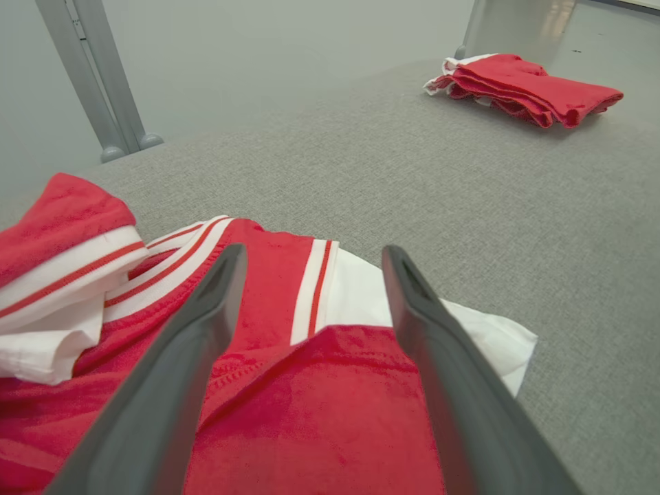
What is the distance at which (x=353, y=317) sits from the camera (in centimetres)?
17.9

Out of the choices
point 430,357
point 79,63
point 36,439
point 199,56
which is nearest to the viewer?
point 430,357

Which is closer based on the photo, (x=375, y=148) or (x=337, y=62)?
(x=375, y=148)

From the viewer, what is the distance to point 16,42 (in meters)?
0.383

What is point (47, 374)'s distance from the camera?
0.124 metres

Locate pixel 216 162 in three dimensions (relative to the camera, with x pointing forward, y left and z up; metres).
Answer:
(0.292, 0.102, 0.077)

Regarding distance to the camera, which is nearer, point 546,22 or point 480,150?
point 480,150

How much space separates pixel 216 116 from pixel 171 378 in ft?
2.196

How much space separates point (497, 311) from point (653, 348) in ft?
0.319

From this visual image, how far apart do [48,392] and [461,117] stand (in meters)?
0.417

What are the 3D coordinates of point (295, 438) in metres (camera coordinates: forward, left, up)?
(0.121, 0.012, -0.069)

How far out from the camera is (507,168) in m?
0.307

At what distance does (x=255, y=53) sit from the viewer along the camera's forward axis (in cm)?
61.9

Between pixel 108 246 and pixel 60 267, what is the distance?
2.1 centimetres

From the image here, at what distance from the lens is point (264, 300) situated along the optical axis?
18.2cm

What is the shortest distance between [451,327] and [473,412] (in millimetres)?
19

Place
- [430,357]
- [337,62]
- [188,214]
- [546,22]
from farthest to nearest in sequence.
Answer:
[546,22] > [337,62] > [188,214] > [430,357]

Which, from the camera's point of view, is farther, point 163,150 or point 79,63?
point 79,63

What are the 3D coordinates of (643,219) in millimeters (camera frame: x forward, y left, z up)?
(282, -255, 23)

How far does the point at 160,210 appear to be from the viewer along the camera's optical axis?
24.2 cm

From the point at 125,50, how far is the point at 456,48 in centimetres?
94.0

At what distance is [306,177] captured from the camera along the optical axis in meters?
0.276

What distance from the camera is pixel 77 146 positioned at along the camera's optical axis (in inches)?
19.85
